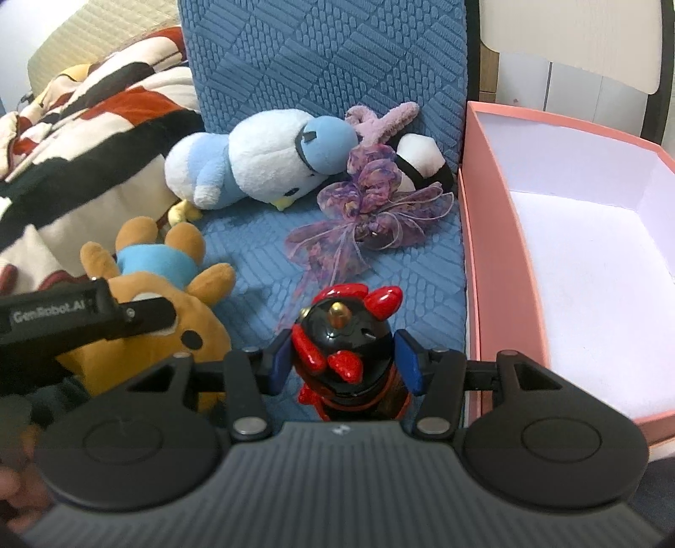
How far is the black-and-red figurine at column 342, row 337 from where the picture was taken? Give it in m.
approximately 0.120 m

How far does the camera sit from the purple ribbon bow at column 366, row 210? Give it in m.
approximately 0.288 m

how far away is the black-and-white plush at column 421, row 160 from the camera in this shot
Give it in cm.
approximately 31.5 cm

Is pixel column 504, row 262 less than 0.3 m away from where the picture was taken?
yes

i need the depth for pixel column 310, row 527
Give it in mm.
approximately 35 mm

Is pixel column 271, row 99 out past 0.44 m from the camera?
no

